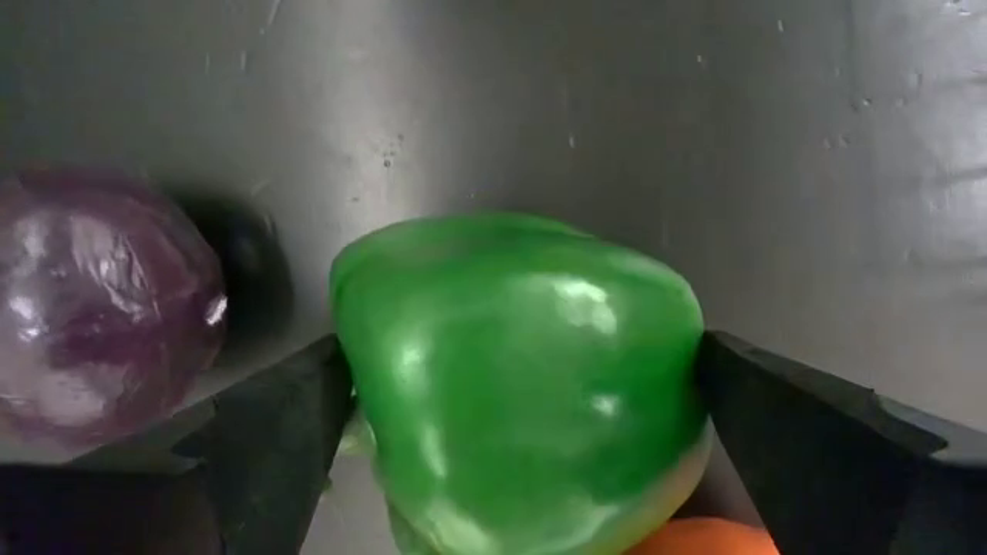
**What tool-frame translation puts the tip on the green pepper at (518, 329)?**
Left by 6 mm, up by 18 mm, back by 20 mm.

